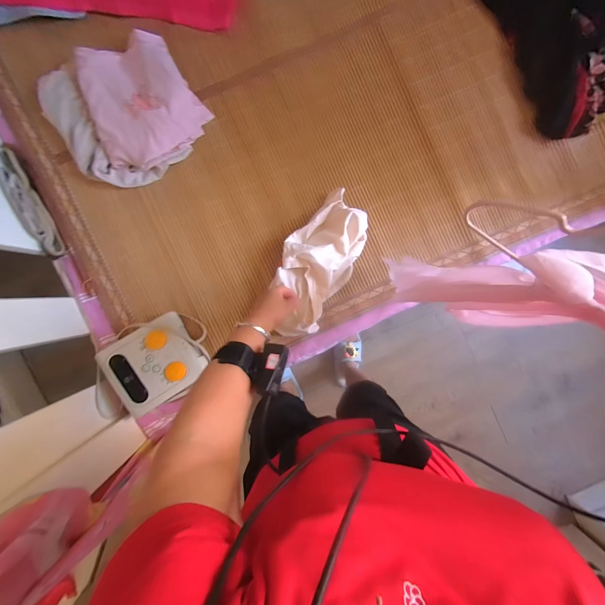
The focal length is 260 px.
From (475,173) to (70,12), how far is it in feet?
3.479

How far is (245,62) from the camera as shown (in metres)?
0.650

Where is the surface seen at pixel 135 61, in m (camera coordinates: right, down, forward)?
(-0.372, -0.536, 0.575)

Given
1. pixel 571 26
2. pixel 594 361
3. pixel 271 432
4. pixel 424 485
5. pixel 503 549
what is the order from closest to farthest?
pixel 503 549
pixel 424 485
pixel 271 432
pixel 571 26
pixel 594 361

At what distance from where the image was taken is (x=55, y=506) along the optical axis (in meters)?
0.351

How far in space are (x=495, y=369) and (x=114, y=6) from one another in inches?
68.46

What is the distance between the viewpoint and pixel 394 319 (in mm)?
1098

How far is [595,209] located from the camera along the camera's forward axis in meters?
0.675

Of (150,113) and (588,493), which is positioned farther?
(588,493)

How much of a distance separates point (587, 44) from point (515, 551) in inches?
39.70

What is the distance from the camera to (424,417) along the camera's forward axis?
3.797ft

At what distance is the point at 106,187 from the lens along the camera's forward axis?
2.124ft

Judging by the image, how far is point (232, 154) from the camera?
659 millimetres

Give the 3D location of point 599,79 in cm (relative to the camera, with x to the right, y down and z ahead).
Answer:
(67.8, -50.9, 59.0)

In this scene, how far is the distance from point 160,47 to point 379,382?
1.273 meters

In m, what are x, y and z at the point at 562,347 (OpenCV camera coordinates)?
(1.095, 0.190, 1.090)

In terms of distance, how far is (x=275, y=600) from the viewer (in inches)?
5.73

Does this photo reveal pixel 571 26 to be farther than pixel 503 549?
Yes

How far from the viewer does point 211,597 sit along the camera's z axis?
14.9 cm

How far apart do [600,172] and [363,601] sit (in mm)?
1016

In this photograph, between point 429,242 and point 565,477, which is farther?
point 565,477

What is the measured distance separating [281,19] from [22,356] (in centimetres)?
154.8

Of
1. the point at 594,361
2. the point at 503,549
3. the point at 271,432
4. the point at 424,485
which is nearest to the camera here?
the point at 503,549
